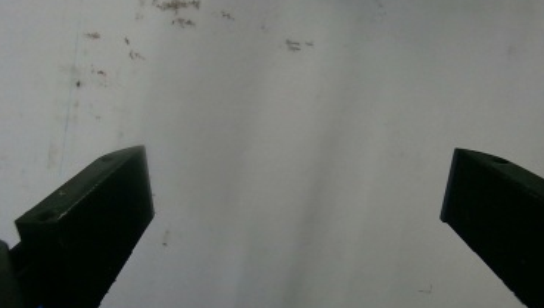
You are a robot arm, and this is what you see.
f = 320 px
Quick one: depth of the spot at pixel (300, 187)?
Its depth is about 19 cm.
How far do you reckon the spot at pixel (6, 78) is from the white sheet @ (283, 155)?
Close to 19 cm.
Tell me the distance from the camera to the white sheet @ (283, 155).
Its depth is about 19 cm.
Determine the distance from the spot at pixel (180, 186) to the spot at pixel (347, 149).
Best guess: 10 cm.
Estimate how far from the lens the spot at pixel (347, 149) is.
About 19 cm from the camera.
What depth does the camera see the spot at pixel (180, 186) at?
The camera is 20 cm from the spot at pixel (180, 186).
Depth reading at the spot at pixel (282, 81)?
That's 19 cm.
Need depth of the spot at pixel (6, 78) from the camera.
The camera is 20 cm from the spot at pixel (6, 78).
